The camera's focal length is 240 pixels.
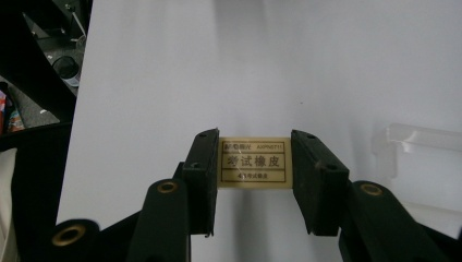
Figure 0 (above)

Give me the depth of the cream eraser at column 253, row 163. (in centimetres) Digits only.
8.7
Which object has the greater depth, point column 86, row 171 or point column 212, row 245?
point column 86, row 171
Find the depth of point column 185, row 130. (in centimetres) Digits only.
15.9
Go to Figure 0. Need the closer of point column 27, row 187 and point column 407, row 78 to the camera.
point column 407, row 78
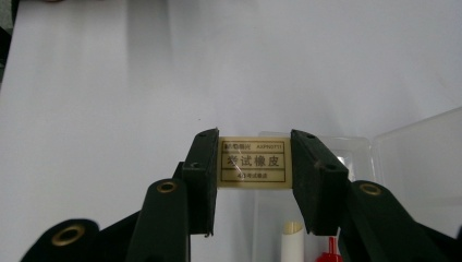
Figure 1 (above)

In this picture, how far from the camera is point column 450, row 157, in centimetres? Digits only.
13.7
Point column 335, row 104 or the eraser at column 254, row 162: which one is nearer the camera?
eraser at column 254, row 162
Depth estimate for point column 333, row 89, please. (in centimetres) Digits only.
19.2
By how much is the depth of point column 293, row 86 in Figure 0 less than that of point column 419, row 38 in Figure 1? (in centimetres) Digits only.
4.5
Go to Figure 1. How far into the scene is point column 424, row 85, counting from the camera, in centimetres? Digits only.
19.0
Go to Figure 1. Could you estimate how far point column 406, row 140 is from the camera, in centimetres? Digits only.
16.6
